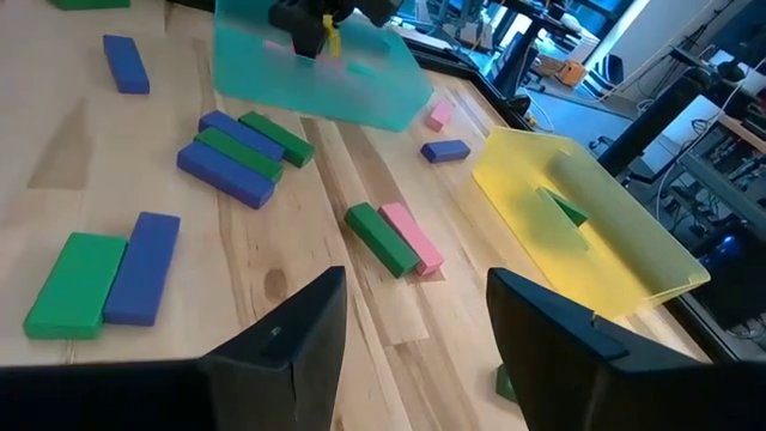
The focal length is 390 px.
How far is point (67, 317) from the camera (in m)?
0.20
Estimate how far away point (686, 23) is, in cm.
440.5
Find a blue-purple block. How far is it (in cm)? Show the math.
Pixel: (200, 161)
Edge pixels: (181, 150), (268, 198)
Span in the image = √((268 - 181)² + (198 - 150)²) = 99 px
Actual span ≈ 7.8 cm
Depth = focal length × actual span / span in the image = 390 × 7.8 / 99 = 30.7 cm
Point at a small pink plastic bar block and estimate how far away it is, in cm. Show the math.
Pixel: (395, 213)
Edge pixels: (385, 204), (435, 270)
Span in the image = √((435 - 385)² + (270 - 204)²) = 83 px
Actual span ≈ 7.8 cm
Depth = focal length × actual span / span in the image = 390 × 7.8 / 83 = 36.7 cm
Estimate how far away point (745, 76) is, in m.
2.81
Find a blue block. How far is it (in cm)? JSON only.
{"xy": [132, 307], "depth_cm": 21.3}
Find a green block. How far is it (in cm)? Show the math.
Pixel: (65, 313)
Edge pixels: (58, 338), (90, 233)
Span in the image = √((90 - 58)² + (338 - 233)²) = 110 px
Actual span ≈ 6.1 cm
Depth = focal length × actual span / span in the image = 390 × 6.1 / 110 = 21.6 cm
